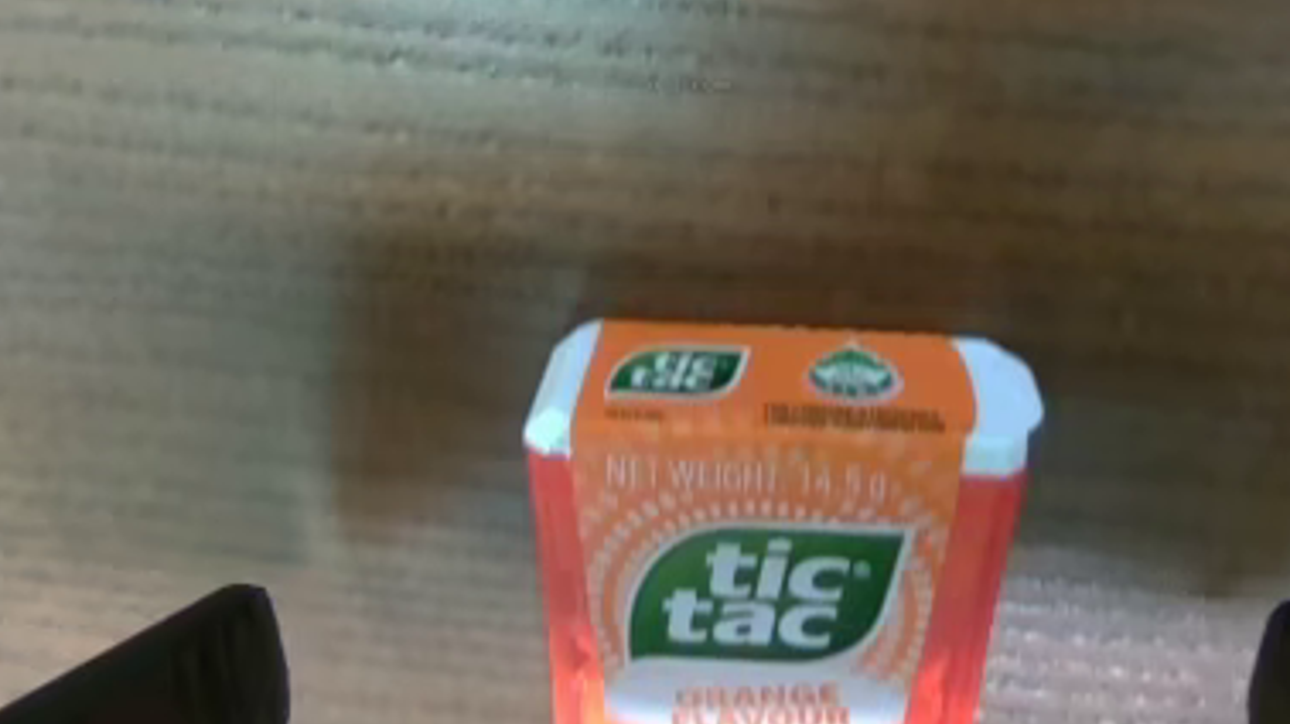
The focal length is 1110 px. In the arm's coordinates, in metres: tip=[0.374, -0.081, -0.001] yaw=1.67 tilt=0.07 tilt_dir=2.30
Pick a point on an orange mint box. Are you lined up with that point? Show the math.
Orange mint box: at (786, 616)
Where the gripper would land: (746, 668)
Gap right in the picture ~ 0.003 m
Gap up in the picture ~ 0.010 m
Picture right, in the arm's axes = (cos(yaw), sin(yaw)) = (cos(1.67), sin(1.67)) = (-0.099, 0.995)
Picture up, in the arm's axes = (-sin(yaw), cos(yaw)) = (-0.995, -0.099)
Move = gap right * picture right + gap up * picture up = 0.003 * (-0.099, 0.995) + 0.010 * (-0.995, -0.099) = (-0.010, 0.002) m
Goal = tip + move = (0.374, -0.081) + (-0.010, 0.002) = (0.364, -0.079) m
Length of the move = sqrt((-0.010)**2 + 0.002**2) = 0.010 m
Lined up (within 0.02 m)? 0.010 < 0.02, so yes
